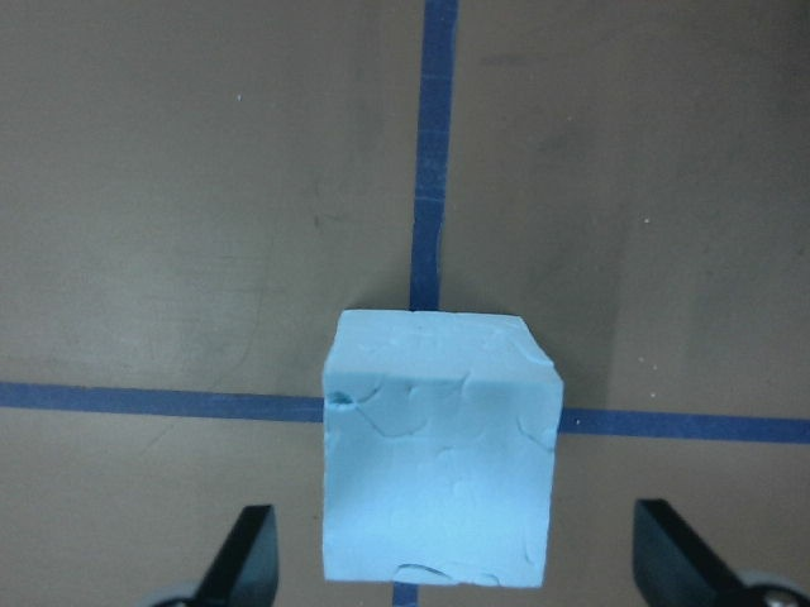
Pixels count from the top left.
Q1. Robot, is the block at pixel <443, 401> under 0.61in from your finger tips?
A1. no

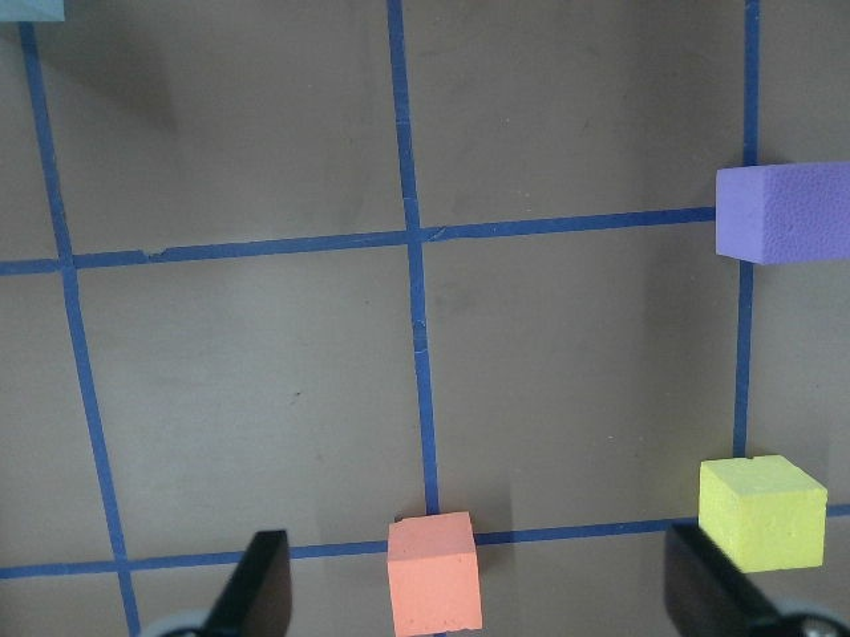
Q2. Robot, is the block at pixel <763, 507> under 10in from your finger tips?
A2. no

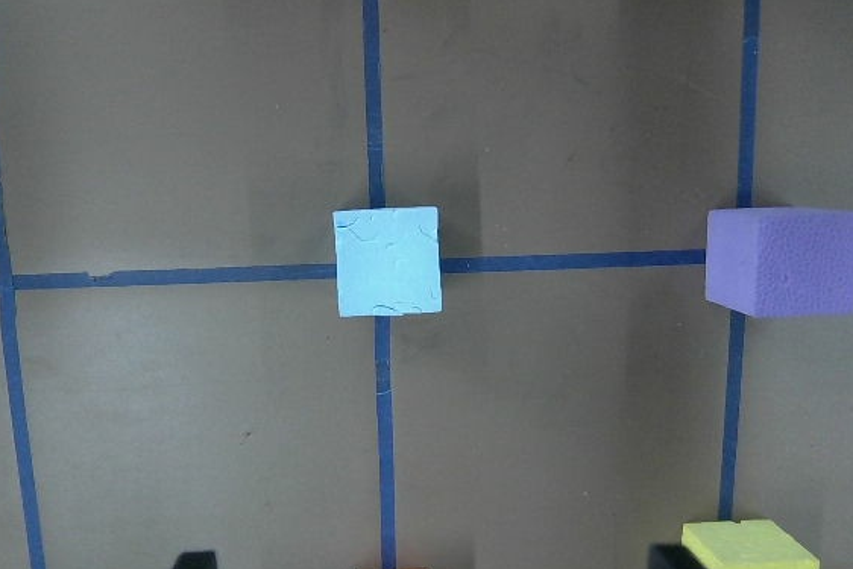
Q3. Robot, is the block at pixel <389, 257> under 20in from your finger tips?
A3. yes

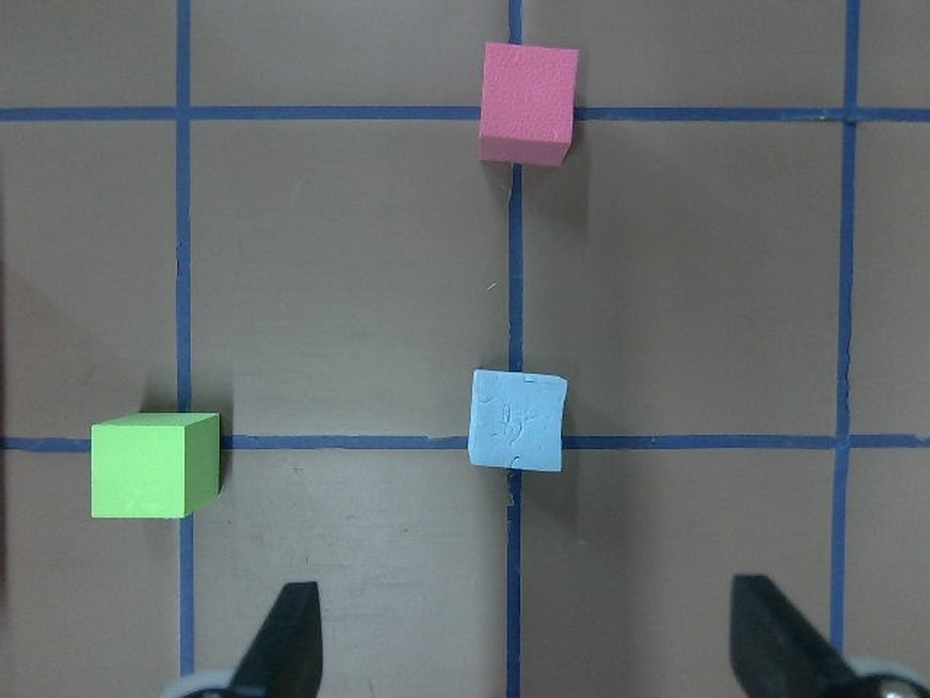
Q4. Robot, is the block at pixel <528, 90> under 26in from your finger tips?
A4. yes

